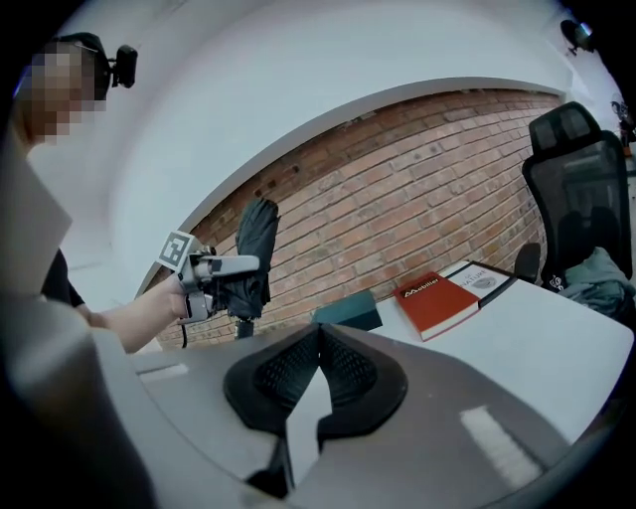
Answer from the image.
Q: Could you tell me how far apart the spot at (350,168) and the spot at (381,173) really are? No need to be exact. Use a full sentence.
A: The real-world distance between the spot at (350,168) and the spot at (381,173) is approximately 12 centimeters.
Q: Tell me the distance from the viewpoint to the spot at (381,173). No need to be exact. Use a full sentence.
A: The camera sees the spot at (381,173) at a depth of 50 centimeters.
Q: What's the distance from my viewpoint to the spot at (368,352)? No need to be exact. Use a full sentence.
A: The spot at (368,352) has a depth from the camera of 7 centimeters.
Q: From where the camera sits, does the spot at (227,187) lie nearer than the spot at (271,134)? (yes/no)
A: no
